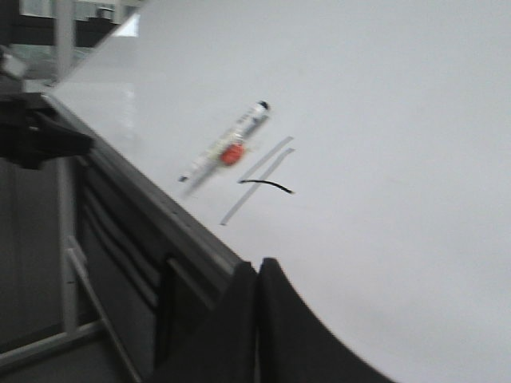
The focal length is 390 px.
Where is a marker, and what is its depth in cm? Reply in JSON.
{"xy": [245, 125], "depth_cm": 44.4}
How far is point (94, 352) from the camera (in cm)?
122.9
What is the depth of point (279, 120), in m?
0.446
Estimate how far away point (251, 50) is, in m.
0.560
